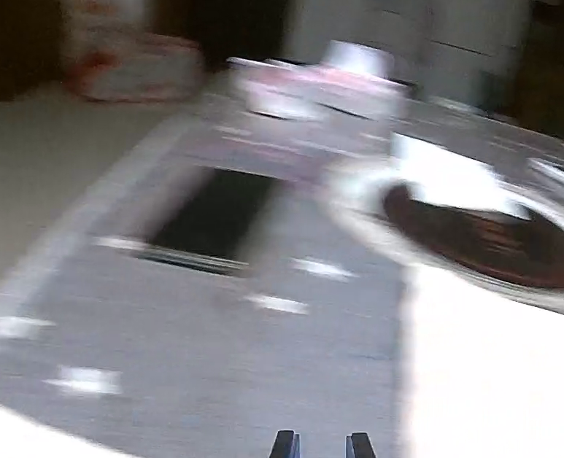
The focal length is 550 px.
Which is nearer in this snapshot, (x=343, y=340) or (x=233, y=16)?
(x=343, y=340)

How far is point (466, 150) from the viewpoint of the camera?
0.742 meters

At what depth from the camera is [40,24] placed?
336.2 centimetres

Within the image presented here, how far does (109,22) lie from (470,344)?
4.035m

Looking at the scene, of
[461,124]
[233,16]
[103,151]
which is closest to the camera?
[461,124]

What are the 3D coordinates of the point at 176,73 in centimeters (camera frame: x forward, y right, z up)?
(332.4, -67.0, 100.3)

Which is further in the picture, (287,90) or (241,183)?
(287,90)

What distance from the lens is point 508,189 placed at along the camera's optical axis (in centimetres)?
62.1

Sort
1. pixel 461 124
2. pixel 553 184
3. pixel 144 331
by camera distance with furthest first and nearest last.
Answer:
1. pixel 461 124
2. pixel 553 184
3. pixel 144 331

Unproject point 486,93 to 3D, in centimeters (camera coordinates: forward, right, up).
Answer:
(432.0, 170.9, 120.4)

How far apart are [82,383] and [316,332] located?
130 millimetres

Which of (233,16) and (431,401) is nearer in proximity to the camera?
(431,401)

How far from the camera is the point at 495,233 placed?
485 mm

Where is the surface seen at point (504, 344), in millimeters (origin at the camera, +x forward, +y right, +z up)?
(299, 133, -67)

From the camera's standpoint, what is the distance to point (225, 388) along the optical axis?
0.808 ft

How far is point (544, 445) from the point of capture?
0.737 ft

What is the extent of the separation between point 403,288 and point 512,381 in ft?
0.350

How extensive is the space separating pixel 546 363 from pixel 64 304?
0.283 m

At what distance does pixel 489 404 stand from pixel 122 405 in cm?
18.0

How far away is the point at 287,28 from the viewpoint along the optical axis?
4.559 meters

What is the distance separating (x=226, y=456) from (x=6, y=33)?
3663 millimetres

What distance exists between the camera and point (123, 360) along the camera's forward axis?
0.835 ft

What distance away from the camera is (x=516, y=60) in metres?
4.289
